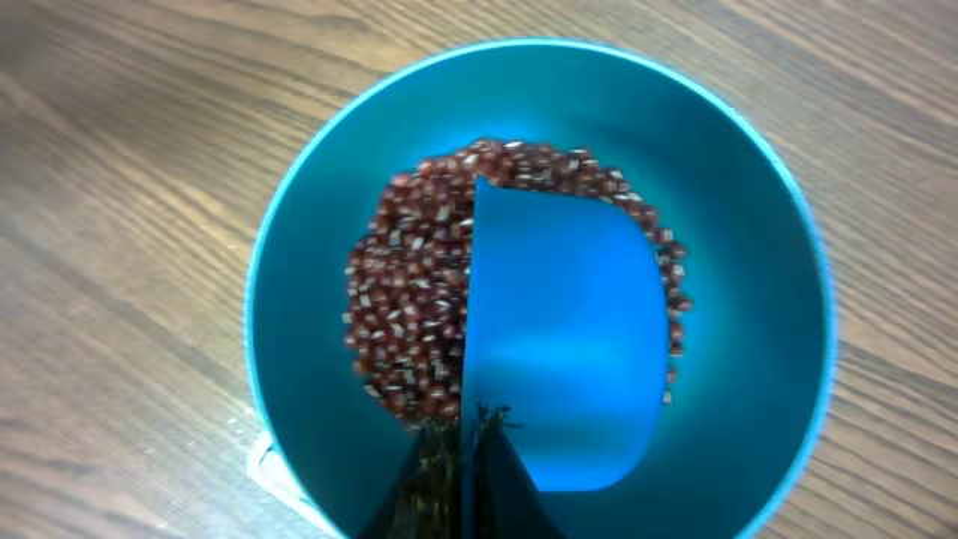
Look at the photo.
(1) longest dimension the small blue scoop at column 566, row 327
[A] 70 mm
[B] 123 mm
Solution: A
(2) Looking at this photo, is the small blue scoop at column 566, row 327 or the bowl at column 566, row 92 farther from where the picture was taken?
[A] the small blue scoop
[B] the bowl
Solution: B
